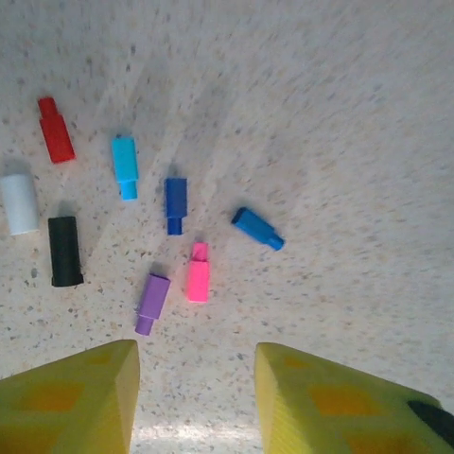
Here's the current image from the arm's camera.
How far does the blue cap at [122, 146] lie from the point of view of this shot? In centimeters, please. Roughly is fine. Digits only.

21

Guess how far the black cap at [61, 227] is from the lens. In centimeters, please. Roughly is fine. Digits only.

20

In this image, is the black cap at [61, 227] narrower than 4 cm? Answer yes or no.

yes

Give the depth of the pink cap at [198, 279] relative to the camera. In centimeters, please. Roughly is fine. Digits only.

22

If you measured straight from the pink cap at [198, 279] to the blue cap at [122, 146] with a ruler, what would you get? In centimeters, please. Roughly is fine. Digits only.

9

